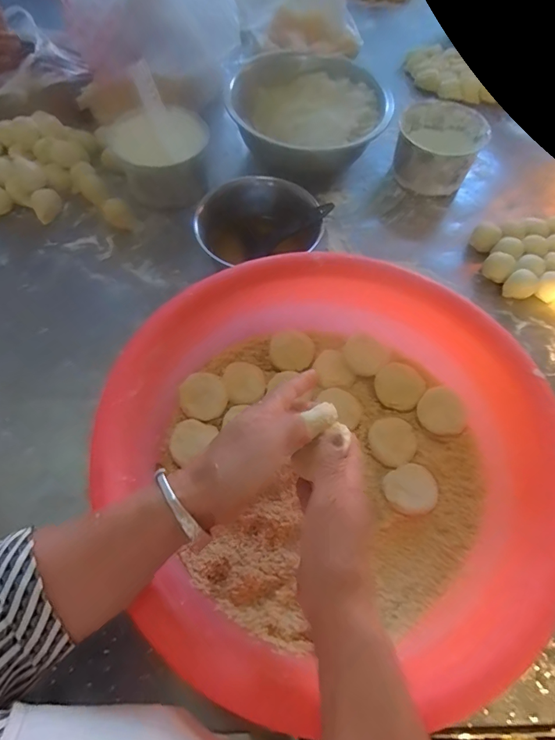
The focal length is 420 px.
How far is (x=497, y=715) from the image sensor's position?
1.361 ft

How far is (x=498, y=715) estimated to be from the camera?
16.35 inches

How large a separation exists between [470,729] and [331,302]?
18.29 inches

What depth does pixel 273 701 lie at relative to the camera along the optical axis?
30.5 centimetres

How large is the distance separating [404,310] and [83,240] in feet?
1.691

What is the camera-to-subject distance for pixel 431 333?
1.650ft

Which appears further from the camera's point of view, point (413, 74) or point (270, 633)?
point (413, 74)

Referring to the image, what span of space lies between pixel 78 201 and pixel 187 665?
70.3 cm

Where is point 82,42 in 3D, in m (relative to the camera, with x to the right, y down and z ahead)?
(-0.319, -0.536, 0.691)

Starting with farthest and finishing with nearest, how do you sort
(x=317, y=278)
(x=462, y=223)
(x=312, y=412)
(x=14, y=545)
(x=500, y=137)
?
(x=500, y=137), (x=462, y=223), (x=317, y=278), (x=312, y=412), (x=14, y=545)

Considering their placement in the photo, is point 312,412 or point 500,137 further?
point 500,137

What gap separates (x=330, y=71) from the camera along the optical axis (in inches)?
30.39

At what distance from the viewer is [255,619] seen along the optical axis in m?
0.400

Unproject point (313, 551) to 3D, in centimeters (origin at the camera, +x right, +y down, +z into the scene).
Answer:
(2.4, 12.0, 27.9)

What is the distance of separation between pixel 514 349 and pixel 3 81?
94.5 cm

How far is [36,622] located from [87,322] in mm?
429

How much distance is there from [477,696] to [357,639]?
125mm

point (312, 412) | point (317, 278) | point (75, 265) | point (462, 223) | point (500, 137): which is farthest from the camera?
point (500, 137)

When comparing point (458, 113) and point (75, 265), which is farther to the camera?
point (458, 113)

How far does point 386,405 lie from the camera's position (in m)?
0.516

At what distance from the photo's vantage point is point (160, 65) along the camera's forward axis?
69.5cm

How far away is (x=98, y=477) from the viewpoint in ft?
1.216

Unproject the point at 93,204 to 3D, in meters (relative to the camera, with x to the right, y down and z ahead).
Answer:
(-0.304, -0.275, 0.700)
